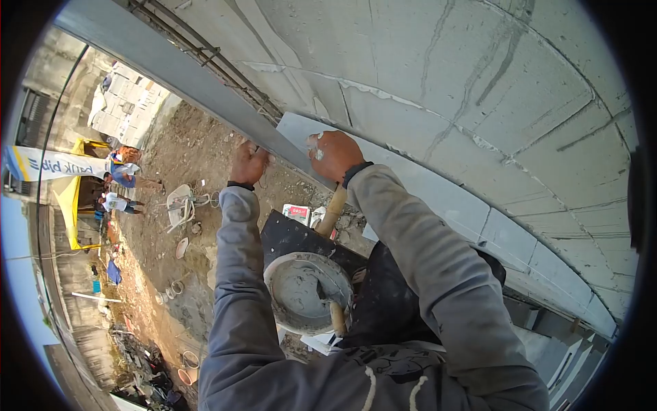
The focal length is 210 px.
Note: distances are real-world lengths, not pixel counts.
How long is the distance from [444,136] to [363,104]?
158 mm

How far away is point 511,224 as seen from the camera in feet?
1.206

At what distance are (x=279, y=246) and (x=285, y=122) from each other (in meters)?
0.486

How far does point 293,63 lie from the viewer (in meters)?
0.308

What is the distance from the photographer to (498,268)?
39.1 centimetres

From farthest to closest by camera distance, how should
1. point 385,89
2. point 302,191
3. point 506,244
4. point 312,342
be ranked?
1. point 302,191
2. point 312,342
3. point 506,244
4. point 385,89

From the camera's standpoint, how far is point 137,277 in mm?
4397

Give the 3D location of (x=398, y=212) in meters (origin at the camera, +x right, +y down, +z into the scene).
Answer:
(0.092, 0.015, 0.247)

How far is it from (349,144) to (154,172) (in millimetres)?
6064

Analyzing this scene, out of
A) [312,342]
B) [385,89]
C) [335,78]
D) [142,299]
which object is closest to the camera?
[385,89]

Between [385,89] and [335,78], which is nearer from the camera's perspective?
[385,89]

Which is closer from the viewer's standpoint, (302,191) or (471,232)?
(471,232)

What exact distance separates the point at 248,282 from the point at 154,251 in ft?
19.135

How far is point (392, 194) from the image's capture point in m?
0.255

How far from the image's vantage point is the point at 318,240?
0.782m

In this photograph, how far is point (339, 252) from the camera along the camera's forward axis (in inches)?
29.78

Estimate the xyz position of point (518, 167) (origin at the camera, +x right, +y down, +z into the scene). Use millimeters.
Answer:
(306, -51, 218)

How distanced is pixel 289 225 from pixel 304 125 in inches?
16.55

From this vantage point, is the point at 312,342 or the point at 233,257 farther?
the point at 312,342

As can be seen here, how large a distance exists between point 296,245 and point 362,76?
65.8 centimetres

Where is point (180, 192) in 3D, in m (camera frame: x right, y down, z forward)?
(-2.572, -0.143, 3.172)

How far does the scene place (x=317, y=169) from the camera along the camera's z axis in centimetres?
32.3

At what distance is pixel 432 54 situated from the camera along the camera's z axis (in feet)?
0.519
